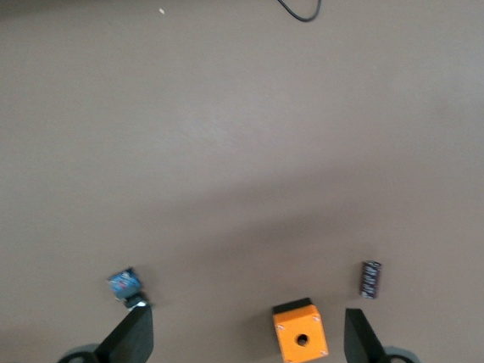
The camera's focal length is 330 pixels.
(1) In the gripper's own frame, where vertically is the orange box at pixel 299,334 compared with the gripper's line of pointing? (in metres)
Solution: 0.205 meters down.
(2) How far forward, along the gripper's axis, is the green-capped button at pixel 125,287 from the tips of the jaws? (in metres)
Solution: Roughly 0.350 meters.
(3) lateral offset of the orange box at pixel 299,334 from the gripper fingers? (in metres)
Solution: 0.057 meters right.
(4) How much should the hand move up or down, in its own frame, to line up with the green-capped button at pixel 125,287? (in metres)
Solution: 0.125 meters down.
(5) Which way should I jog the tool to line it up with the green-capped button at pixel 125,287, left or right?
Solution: Left.
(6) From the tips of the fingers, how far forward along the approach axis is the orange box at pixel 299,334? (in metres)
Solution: Roughly 0.345 meters.
